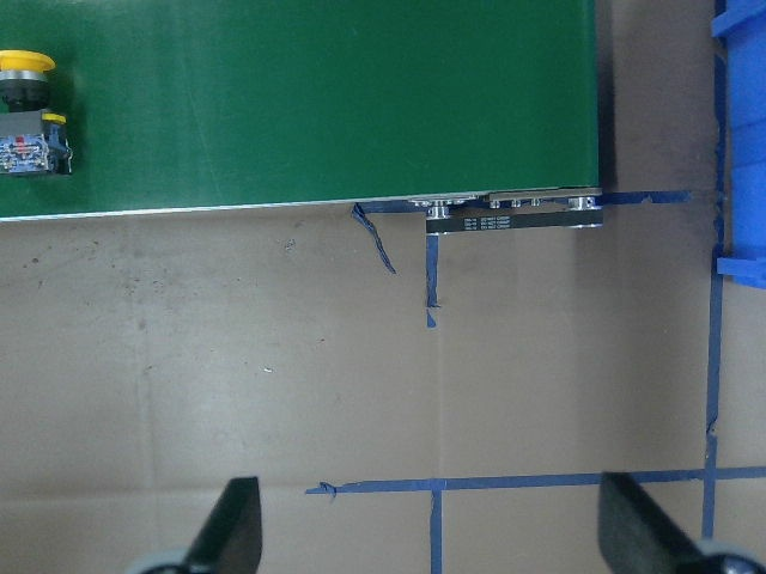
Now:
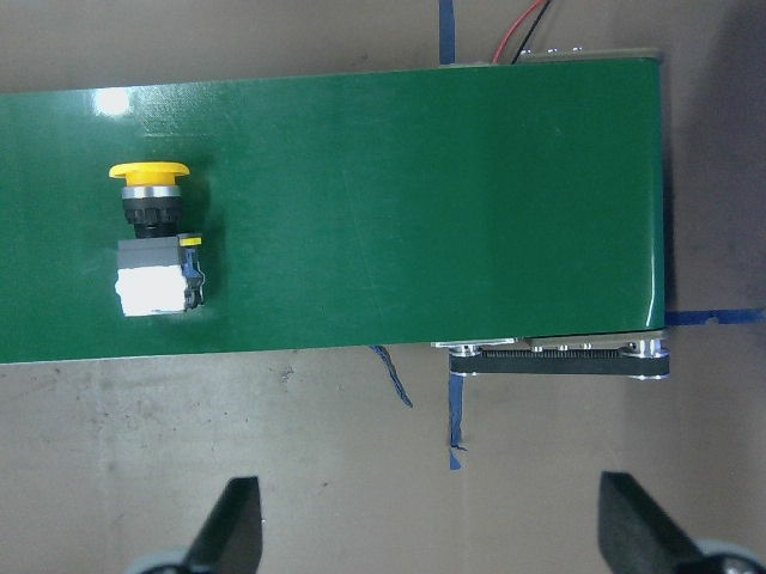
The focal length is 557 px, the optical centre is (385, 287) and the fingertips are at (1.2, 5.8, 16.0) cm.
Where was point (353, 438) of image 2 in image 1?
[346, 300]
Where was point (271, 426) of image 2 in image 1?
[276, 290]
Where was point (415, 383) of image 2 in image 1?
[398, 252]
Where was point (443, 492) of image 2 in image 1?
[421, 347]
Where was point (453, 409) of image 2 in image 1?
[429, 275]
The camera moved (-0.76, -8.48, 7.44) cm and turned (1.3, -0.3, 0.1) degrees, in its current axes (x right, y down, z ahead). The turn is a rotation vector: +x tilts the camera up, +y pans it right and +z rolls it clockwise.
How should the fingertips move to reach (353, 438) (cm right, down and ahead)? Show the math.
Match in image 1: (346, 300)
Lens distortion: small
With the camera's turn undone = (346, 300) rotated by (-1.3, 0.3, -0.1) degrees = (349, 313)
Parallax in y = 313 - 438 = -125 px
Pixels from centre = 313 - 287 = 26 px
Depth = (focal length * move down - pixels from centre * move ahead) / parallax = (557 * (-8.48) - 26 * 7.44) / (-125) = (-4723.36 - 193.44) / (-125) = -4916.8 / (-125) = 39.3 cm
Right of the camera = (x - centre x) * depth / focal length = (353 - 385) * 39.3 / 557 = -2.3 cm
Down from the camera = (y - centre y) * depth / focal length = (438 - 287) * 39.3 / 557 = 10.7 cm
From the fingertips = (right, down, depth) - fingertips = (-2.3, 10.7, 39.3) - (1.2, 5.8, 16.0) = (-3.5, 4.9, 23.3) cm
Is that point where the fingertips would close? no
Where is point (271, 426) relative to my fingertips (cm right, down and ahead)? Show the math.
Match in image 1: (276, 290)
Lens distortion: small
With the camera's turn undone = (276, 290) rotated by (-1.3, 0.3, -0.1) degrees = (279, 303)
Parallax in y = 303 - 426 = -123 px
Pixels from centre = 303 - 287 = 16 px
Depth = (focal length * move down - pixels from centre * move ahead) / parallax = (557 * (-8.48) - 16 * 7.44) / (-123) = (-4723.36 - 119.04) / (-123) = -4842.4 / (-123) = 39.4 cm
Right of the camera = (x - centre x) * depth / focal length = (271 - 385) * 39.4 / 557 = -8.1 cm
Down from the camera = (y - centre y) * depth / focal length = (426 - 287) * 39.4 / 557 = 9.8 cm
From the fingertips = (right, down, depth) - fingertips = (-8.1, 9.8, 39.4) - (1.2, 5.8, 16.0) = (-9.3, 4.0, 23.4) cm
Is that point where the fingertips would close? no
